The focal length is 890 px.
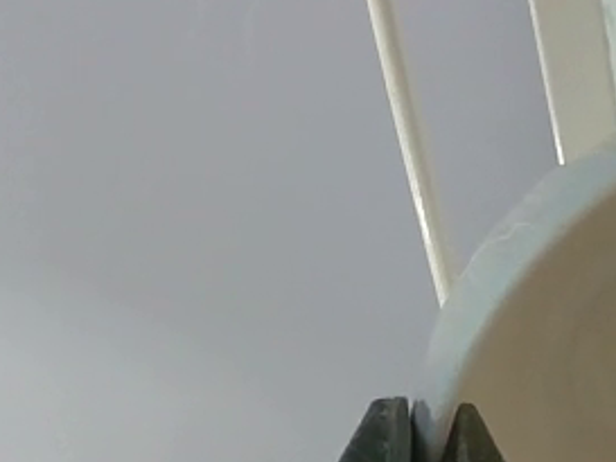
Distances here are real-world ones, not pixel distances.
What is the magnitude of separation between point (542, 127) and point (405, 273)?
0.129 metres

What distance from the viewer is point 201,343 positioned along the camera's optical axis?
59.3cm

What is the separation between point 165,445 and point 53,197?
18.4 centimetres

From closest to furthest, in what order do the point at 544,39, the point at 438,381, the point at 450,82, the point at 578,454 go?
the point at 438,381
the point at 578,454
the point at 544,39
the point at 450,82

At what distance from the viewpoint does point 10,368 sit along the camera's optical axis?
0.590 meters

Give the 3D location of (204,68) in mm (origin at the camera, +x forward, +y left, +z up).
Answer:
(534, 58, 92)

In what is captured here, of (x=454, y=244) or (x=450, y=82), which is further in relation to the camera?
(x=454, y=244)

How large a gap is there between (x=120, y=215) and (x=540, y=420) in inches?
17.43

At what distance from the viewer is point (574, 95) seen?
18.4 cm

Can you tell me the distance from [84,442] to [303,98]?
0.274 meters

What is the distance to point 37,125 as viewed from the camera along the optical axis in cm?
54.3

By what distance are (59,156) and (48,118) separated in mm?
23

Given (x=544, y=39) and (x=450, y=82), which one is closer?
(x=544, y=39)

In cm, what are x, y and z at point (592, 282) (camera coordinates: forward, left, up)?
(14.4, -4.7, -0.9)

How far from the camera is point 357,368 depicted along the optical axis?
604 mm

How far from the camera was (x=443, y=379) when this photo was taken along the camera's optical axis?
0.125m

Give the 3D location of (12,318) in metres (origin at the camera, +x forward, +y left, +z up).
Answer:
(0.580, 0.182, -0.056)

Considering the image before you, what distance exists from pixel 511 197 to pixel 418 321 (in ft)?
0.340

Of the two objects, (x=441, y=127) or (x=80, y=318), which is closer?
(x=441, y=127)

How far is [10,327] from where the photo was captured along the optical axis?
1.907 ft

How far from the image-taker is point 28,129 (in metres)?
0.543

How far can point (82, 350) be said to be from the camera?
0.589 metres

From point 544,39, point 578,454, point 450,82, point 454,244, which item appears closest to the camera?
point 578,454
